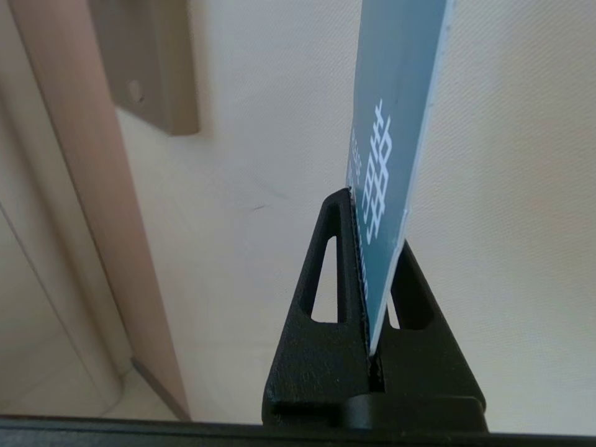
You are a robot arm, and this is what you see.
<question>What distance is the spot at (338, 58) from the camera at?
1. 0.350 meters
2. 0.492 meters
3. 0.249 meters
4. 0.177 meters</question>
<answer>4.</answer>
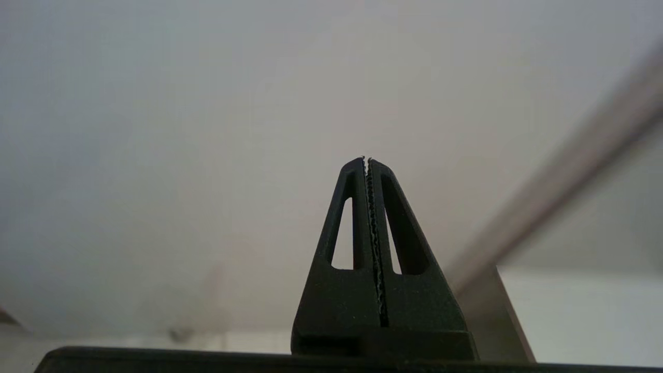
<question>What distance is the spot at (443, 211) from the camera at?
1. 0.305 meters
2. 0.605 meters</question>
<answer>2.</answer>
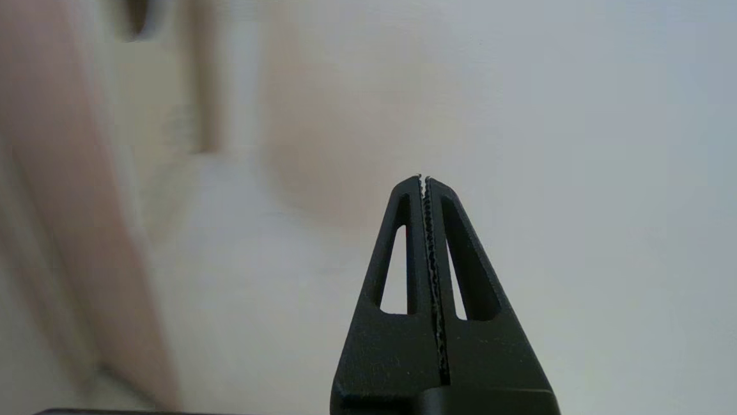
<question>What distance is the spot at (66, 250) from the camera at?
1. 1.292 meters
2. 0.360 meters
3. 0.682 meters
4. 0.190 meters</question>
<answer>3.</answer>
